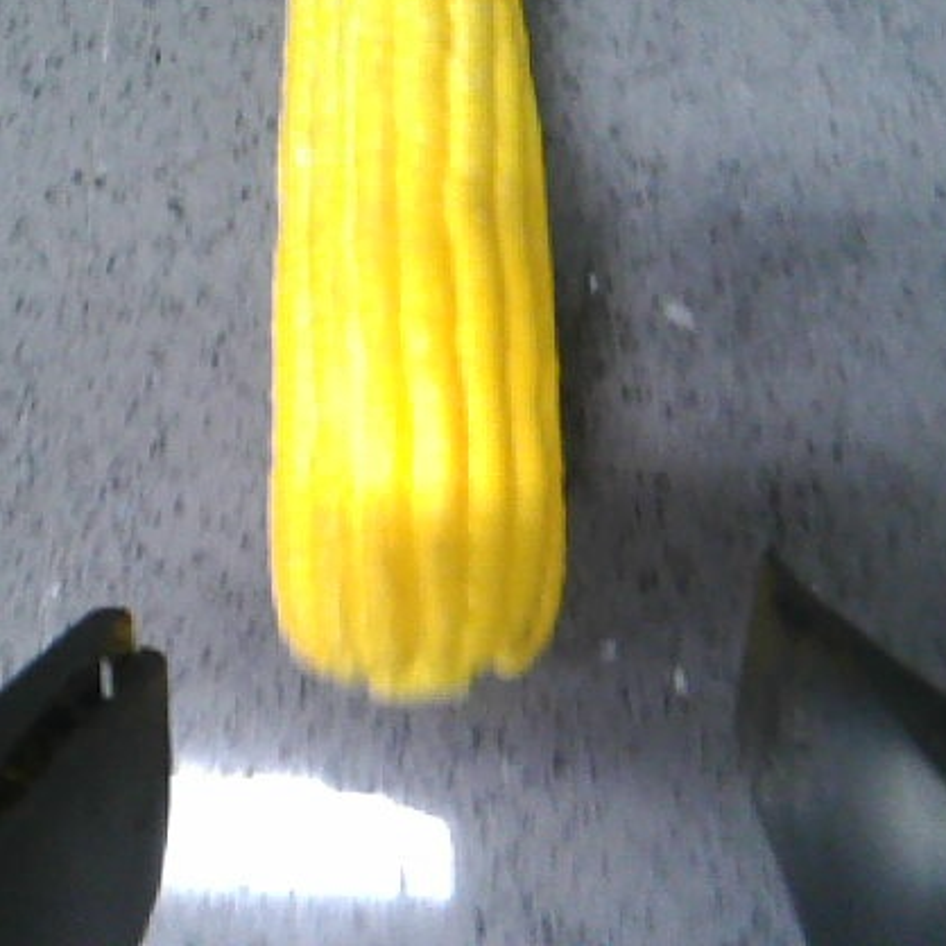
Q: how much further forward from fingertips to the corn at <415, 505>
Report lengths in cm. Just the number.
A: 6.3
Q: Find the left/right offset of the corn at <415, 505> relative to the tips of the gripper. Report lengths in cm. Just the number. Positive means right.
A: -0.5
